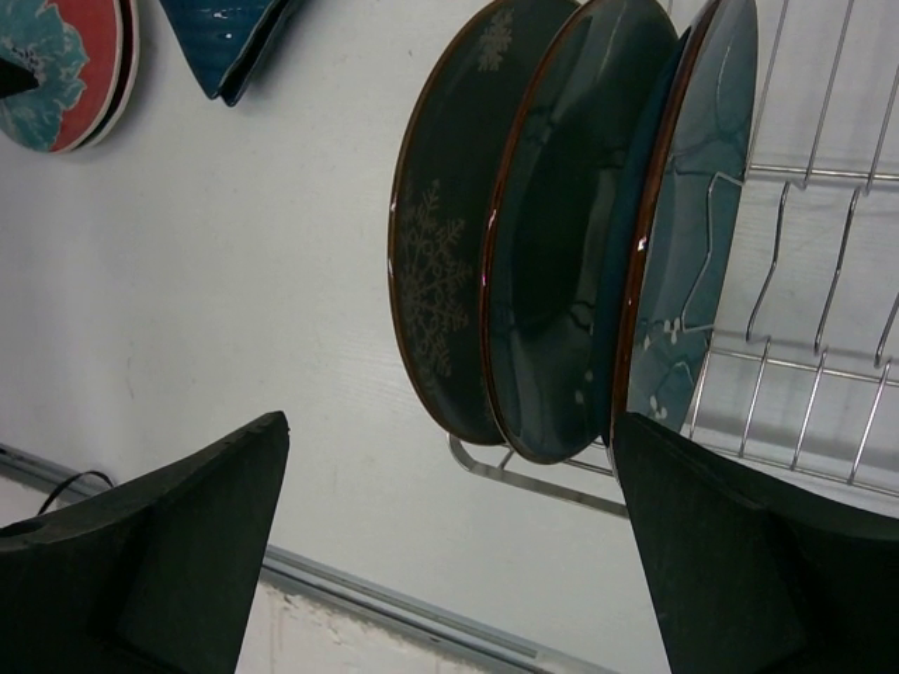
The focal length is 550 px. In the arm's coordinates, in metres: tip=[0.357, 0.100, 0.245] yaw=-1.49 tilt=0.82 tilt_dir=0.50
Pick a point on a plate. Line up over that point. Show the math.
Plate: pixel (451, 153)
Going straight down, the gripper lands at: (517, 385)
Error right in the image ≈ -0.022 m
Error up in the image ≈ 0.084 m
Image right, in the arm's axes = (cos(yaw), sin(yaw)) = (cos(-1.49), sin(-1.49)) = (0.081, -0.997)
Image up, in the arm's axes = (-sin(yaw), cos(yaw)) = (0.997, 0.081)
Move = error right · image right + error up · image up = -0.022 · (0.081, -0.997) + 0.084 · (0.997, 0.081) = (0.082, 0.029) m
Target = tip + move = (0.357, 0.100) + (0.082, 0.029) = (0.439, 0.129) m
Distance to move = √(0.082² + 0.029²) = 0.087 m
Lined up to begin with (within 0.02 m)? 0.087 ≥ 0.02, so no
